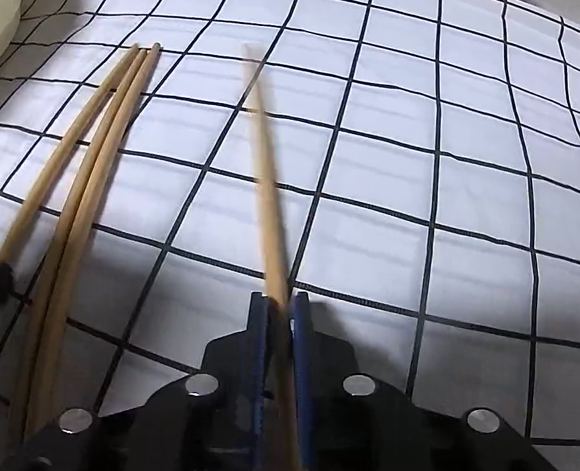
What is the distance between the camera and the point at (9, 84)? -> It's about 0.193 m away.
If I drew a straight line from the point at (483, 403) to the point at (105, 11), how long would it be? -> roughly 0.317 m
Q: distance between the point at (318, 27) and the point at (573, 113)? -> It's about 0.170 m.
